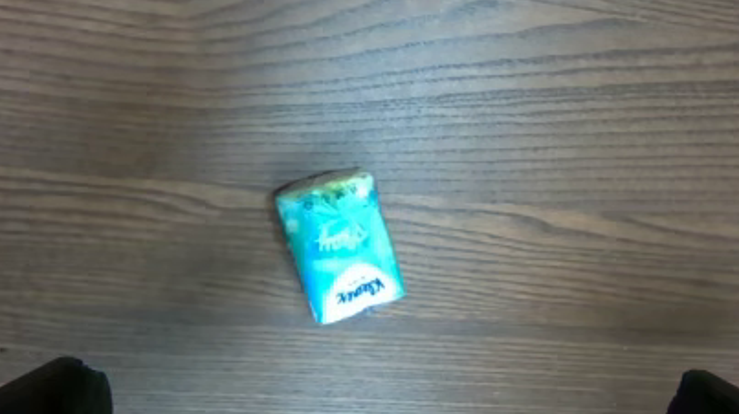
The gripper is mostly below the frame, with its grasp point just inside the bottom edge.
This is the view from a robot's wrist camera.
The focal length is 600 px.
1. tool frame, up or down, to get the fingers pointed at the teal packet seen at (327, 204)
down
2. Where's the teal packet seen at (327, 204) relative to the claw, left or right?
left
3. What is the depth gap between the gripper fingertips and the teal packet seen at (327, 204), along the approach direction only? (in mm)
around 203 mm
